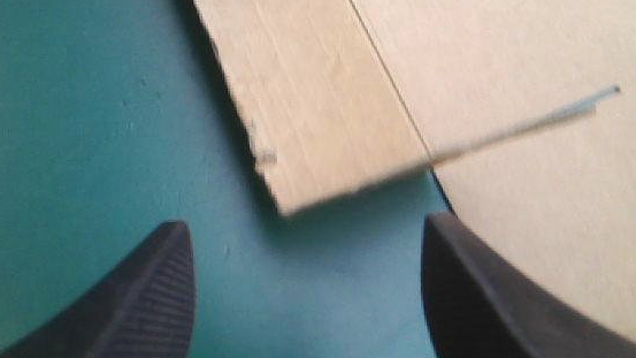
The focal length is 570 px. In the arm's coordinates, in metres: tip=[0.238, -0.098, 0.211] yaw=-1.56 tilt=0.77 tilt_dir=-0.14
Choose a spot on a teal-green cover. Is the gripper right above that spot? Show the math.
Teal-green cover: at (53, 91)
Going straight down, the gripper lands at: (263, 305)
Offset right in the image: about -0.100 m
Offset up in the image: about 0.100 m
Image right, in the arm's axes = (cos(yaw), sin(yaw)) = (cos(-1.56), sin(-1.56)) = (0.011, -1.000)
Image up, in the arm's axes = (-sin(yaw), cos(yaw)) = (1.000, 0.011)
Move = offset right * image right + offset up * image up = -0.100 * (0.011, -1.000) + 0.100 * (1.000, 0.011) = (0.099, 0.101) m
Target = tip + move = (0.238, -0.098) + (0.099, 0.101) = (0.337, 0.003) m
Length of the move = sqrt(0.099^2 + 0.101^2) = 0.141 m
Lined up (within 0.02 m)? 0.141 >= 0.02, so no
